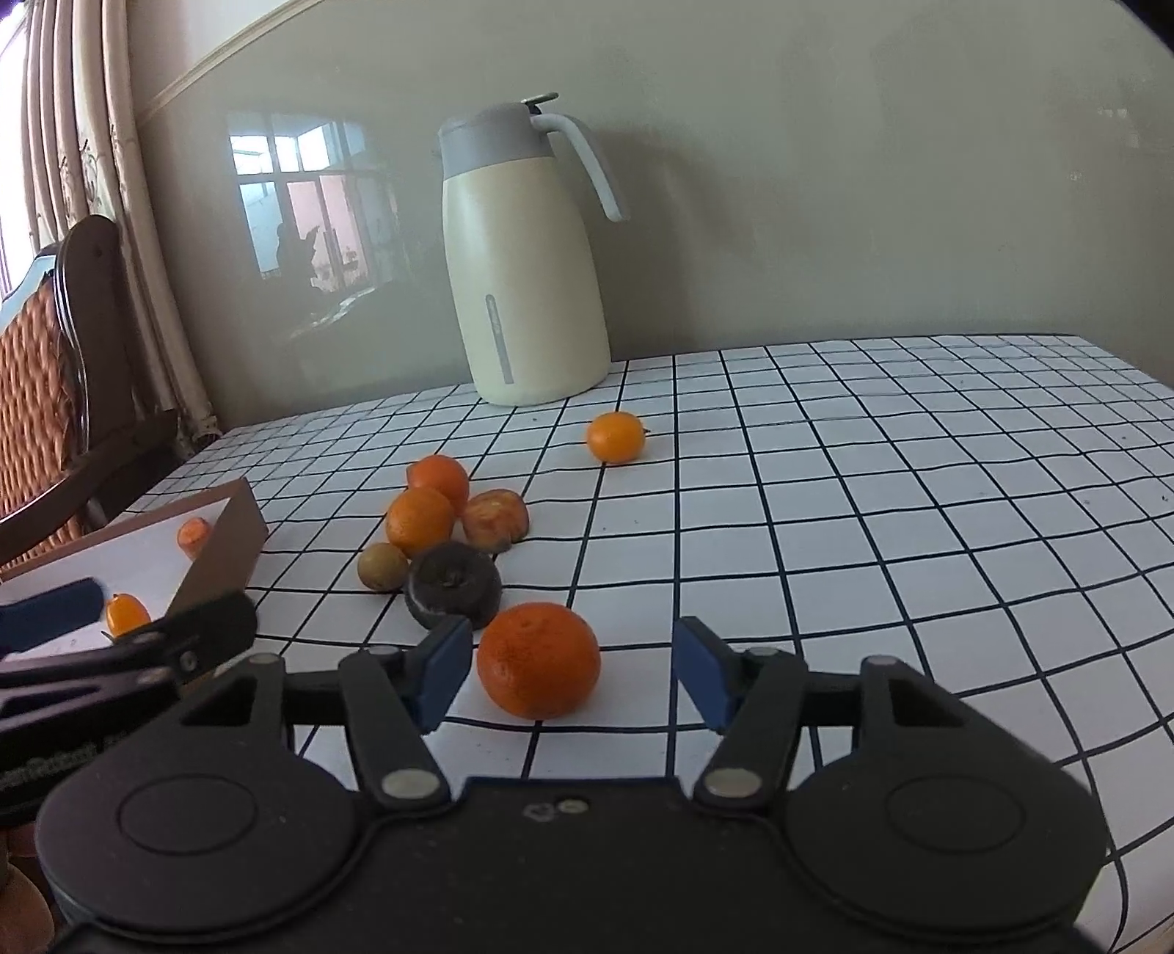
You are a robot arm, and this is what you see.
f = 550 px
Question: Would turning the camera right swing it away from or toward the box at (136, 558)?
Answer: away from

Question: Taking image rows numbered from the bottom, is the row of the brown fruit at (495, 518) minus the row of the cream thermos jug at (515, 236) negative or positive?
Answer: negative

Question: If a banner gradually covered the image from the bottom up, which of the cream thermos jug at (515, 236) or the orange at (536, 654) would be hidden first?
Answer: the orange

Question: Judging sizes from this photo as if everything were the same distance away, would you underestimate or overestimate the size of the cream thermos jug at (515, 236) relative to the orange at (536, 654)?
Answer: underestimate

